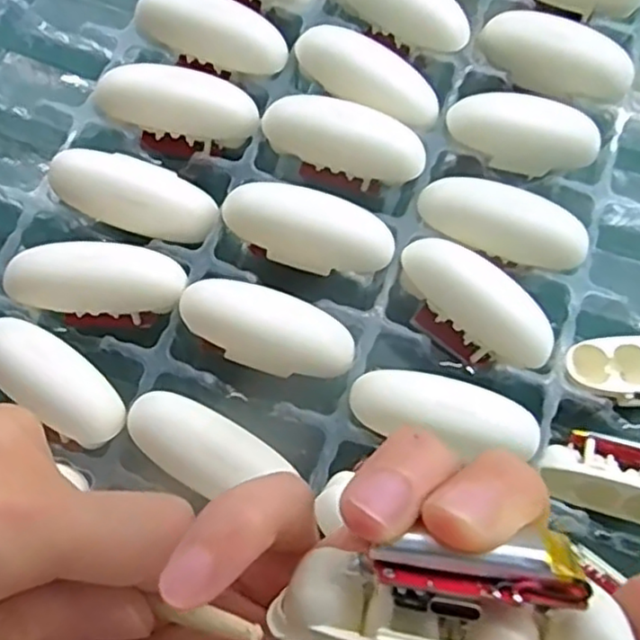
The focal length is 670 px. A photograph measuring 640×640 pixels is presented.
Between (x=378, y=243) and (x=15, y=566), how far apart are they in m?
0.181

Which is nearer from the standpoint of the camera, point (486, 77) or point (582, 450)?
point (582, 450)

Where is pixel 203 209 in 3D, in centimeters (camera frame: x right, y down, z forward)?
(-4.6, -4.4, 26.5)

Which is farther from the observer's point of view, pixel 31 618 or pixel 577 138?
pixel 577 138

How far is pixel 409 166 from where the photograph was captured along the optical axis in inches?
11.05

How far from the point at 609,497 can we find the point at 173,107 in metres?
0.228

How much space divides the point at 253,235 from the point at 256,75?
8.1cm

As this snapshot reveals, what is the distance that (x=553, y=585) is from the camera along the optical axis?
11.2 centimetres

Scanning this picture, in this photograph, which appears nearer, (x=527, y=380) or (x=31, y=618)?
(x=31, y=618)

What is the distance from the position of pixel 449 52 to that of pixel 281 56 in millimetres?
75

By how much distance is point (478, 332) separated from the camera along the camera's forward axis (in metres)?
0.264

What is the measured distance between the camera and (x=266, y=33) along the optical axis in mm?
291

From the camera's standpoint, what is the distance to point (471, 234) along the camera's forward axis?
0.901ft

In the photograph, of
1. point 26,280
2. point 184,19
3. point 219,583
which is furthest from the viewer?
point 184,19

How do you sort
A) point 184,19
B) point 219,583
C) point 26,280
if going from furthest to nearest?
point 184,19 > point 26,280 > point 219,583

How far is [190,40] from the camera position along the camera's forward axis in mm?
292

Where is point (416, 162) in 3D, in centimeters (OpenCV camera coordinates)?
(3.9, -6.5, 28.0)

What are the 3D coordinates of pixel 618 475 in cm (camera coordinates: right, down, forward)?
(10.7, 5.6, 24.6)

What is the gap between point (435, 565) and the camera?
11.5 cm

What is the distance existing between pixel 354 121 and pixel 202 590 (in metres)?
0.210

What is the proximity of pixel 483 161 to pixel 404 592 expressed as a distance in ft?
0.720

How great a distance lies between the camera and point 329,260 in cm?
26.3

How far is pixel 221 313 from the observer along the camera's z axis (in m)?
0.246
